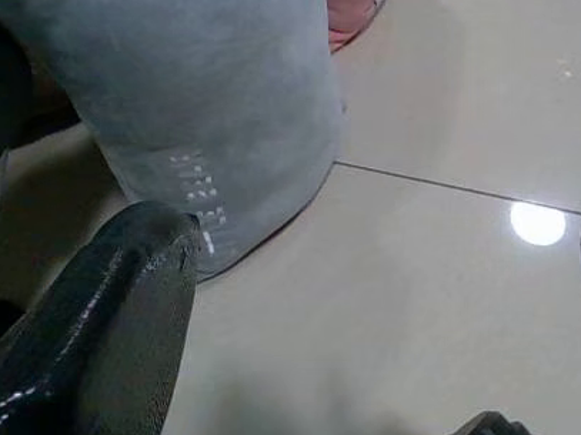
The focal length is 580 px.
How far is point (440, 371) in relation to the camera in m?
0.508

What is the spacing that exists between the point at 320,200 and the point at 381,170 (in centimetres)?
7.4

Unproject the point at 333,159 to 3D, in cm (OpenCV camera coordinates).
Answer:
(4.4, -5.9, 58.6)

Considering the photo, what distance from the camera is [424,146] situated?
60.7 cm

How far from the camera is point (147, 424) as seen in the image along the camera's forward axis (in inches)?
3.31

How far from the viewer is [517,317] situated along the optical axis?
0.526m

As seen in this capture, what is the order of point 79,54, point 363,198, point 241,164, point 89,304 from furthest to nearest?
point 363,198 > point 241,164 > point 79,54 > point 89,304

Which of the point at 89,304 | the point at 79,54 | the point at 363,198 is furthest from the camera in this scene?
the point at 363,198

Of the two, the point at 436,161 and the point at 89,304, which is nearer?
the point at 89,304

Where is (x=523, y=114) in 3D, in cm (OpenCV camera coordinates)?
(26.3, -11.6, 62.5)

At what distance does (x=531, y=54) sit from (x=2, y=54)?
0.566 m

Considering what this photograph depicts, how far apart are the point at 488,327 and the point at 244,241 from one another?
0.777ft

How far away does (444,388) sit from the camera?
19.75 inches

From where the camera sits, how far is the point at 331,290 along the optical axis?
541 mm

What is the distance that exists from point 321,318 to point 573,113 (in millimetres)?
374

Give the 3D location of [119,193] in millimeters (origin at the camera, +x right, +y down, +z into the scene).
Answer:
(-165, -24, 583)

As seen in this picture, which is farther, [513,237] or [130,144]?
[513,237]

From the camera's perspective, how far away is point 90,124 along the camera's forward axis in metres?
0.395

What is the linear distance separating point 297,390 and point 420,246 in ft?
0.582

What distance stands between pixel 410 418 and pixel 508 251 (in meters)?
0.189

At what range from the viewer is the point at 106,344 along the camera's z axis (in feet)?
0.224

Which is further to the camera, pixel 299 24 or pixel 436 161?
pixel 436 161

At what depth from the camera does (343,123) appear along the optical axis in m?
0.616
